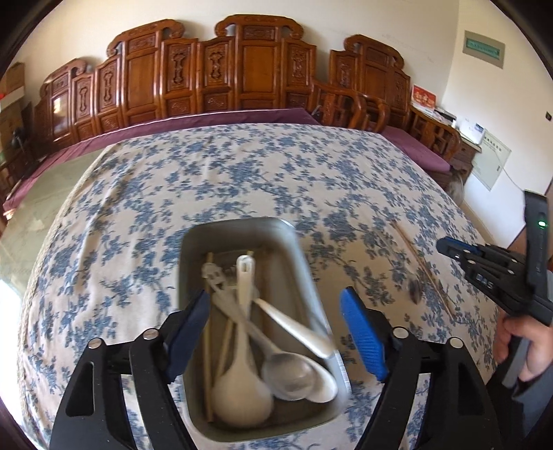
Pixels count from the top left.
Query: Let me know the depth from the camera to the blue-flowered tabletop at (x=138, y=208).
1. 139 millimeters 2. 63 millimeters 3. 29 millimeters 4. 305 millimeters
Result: 4.
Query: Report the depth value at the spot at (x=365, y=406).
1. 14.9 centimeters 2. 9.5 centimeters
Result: 1.
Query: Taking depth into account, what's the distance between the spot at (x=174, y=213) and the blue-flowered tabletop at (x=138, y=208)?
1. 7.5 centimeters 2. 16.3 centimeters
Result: 1.
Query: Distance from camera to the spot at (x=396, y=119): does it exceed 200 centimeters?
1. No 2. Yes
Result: 1.
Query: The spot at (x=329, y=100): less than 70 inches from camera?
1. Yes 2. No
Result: 1.
